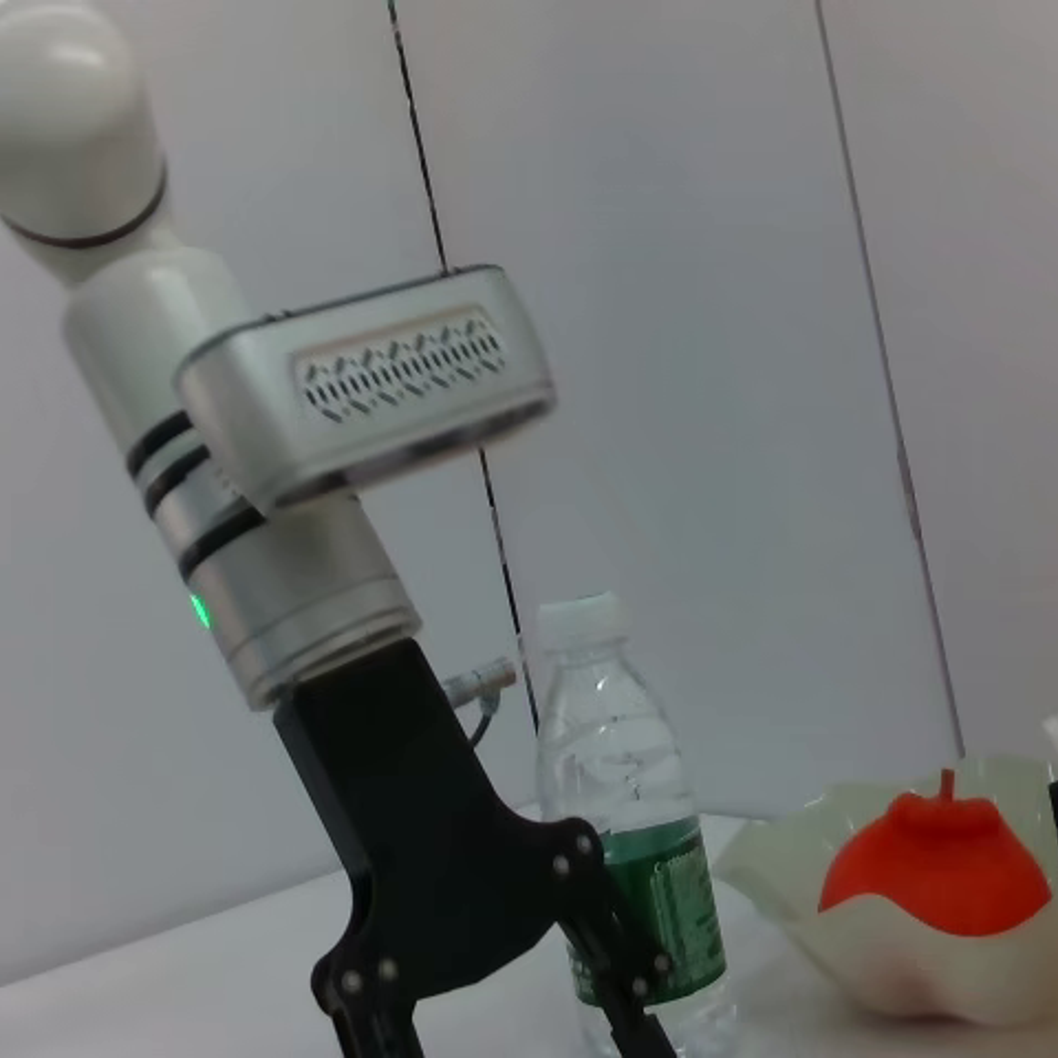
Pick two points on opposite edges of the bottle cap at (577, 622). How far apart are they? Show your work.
True span ≈ 3.5 cm
Edge pixels: (537, 630), (626, 614)
Span in the image = √((626 − 537)² + (630 − 614)²) = 90 px
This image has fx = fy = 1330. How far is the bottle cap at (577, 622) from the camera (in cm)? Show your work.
Depth = focal length × true span / span in the image = 1330 × 3.5 / 90 = 51.7 cm
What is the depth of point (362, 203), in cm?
96.8
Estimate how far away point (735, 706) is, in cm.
84.5
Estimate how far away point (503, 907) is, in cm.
37.0
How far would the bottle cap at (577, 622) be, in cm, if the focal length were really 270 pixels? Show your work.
Depth = focal length × true span / span in the image = 270 × 3.5 / 90 = 10.5 cm
